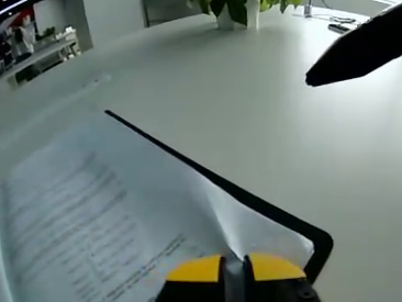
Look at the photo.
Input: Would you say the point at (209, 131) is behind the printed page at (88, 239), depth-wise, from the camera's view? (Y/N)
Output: Y
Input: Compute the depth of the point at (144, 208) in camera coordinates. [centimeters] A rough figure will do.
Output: 16cm
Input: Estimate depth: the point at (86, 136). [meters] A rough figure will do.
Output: 0.26m
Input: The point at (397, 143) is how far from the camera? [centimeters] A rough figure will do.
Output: 17cm
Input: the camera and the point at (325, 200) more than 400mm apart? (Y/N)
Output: N
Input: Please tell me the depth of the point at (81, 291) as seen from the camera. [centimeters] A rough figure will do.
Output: 11cm
